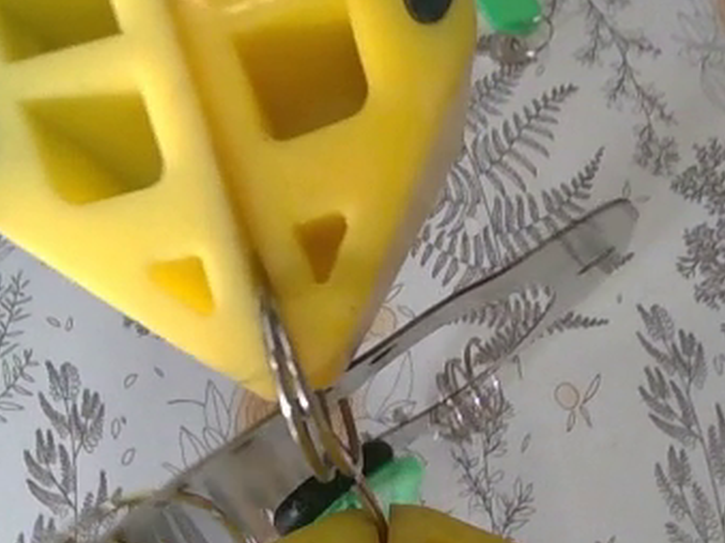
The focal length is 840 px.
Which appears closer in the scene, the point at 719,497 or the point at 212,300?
the point at 212,300

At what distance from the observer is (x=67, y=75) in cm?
7.1

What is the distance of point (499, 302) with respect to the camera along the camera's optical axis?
291 millimetres

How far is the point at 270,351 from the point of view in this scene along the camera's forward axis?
0.248 feet

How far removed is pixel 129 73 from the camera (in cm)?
7.1

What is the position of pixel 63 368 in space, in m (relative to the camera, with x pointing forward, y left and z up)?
(0.281, 0.100, -0.032)

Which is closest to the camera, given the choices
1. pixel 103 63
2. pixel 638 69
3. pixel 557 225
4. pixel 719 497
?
pixel 103 63

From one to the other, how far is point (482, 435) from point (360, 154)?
0.701 feet

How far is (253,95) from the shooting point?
2.93 inches

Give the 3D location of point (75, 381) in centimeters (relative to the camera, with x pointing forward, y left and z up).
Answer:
(27.9, 9.5, -3.6)

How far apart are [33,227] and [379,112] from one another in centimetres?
3.2

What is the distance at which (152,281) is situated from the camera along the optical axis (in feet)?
0.244

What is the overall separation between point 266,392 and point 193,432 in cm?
20.3

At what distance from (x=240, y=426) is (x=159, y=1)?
0.716ft

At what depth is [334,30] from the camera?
74 mm

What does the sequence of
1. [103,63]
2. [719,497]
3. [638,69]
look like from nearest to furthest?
[103,63] < [719,497] < [638,69]

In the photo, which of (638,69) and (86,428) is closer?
(86,428)

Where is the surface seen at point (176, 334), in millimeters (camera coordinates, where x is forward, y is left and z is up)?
(77, 17, -6)

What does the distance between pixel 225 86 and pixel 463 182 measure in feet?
0.792

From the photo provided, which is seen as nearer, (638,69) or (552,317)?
(552,317)

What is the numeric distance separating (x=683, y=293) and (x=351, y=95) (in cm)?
24.3

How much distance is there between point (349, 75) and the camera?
0.078 m

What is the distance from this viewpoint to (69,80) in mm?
71
